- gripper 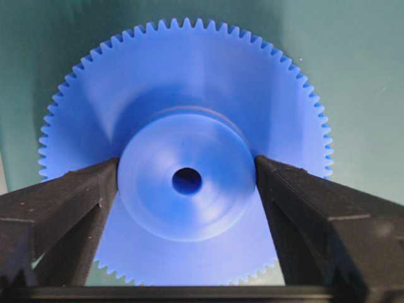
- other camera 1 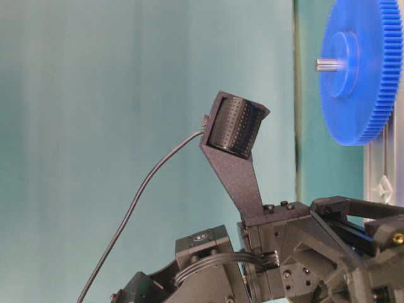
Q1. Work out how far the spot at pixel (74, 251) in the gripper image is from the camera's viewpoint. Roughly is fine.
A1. 13 centimeters.

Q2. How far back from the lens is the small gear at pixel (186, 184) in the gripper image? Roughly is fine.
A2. 17 centimeters.

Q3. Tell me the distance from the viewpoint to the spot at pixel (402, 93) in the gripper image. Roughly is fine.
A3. 19 centimeters.

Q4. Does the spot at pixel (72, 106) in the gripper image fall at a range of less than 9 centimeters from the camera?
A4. No.

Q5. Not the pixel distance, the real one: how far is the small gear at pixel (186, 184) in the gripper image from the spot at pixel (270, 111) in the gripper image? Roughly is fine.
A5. 5 centimeters.

